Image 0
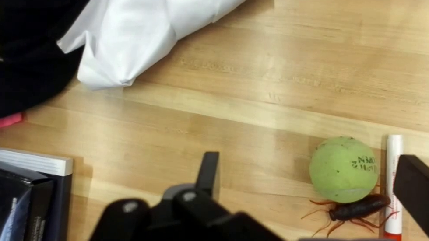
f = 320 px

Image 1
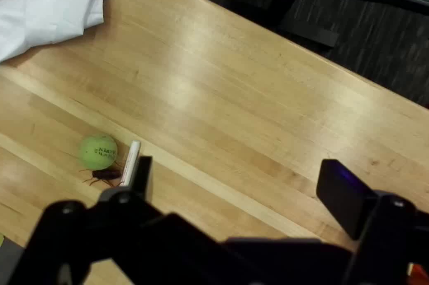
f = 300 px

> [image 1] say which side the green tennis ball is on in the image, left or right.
Left
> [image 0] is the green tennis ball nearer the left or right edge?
Right
